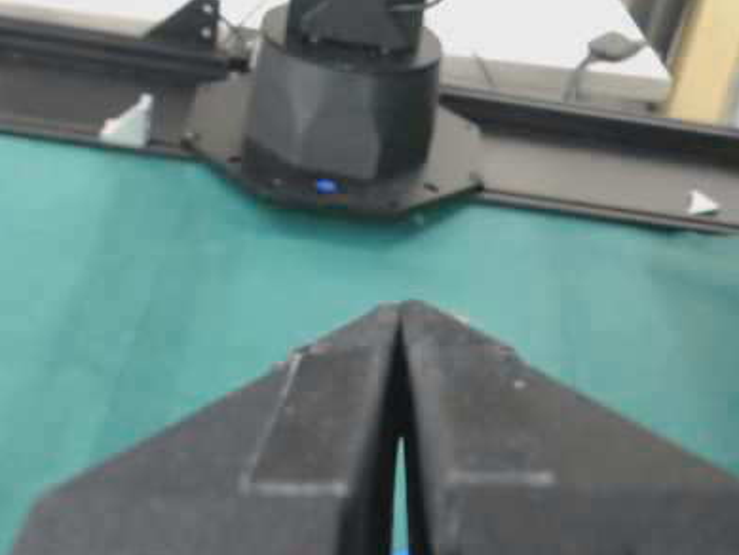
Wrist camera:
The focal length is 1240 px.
Q1. Pixel [677, 124] — depth? Roughly is fine. Tell me briefly.
A1. The depth is 38in.

Q2. Is the separation between pixel [175, 531] and the camera under 1in?
A2. No

Q3. Which has more distance from the camera: pixel [386, 75] or pixel [56, 533]? Tell me briefly.
A3. Pixel [386, 75] sits farther back.

Q4. How far from the camera would you say pixel [310, 548] is? Roughly is fine. Tell me briefly.
A4. Looks like 3in.

Q5. Now determine: pixel [16, 462] or pixel [660, 229], which is farther from the camera? Tell me briefly.
A5. That would be pixel [660, 229].

